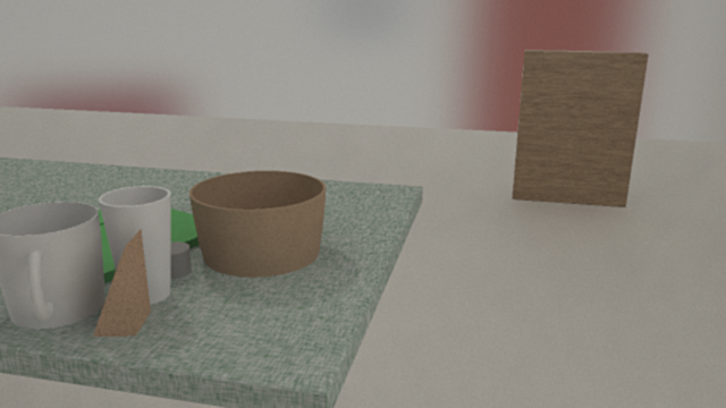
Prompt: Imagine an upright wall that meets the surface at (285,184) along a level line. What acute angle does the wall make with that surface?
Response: 5°

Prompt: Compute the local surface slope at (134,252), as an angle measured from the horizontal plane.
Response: 90°

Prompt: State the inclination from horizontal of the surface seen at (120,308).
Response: 90°

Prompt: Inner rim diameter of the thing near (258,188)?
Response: 155mm

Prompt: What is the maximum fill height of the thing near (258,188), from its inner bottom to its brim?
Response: 82mm

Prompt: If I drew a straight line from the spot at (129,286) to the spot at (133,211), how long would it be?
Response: 75mm

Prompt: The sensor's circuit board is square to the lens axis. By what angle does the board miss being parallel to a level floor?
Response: 71°

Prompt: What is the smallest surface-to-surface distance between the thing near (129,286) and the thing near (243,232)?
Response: 95mm

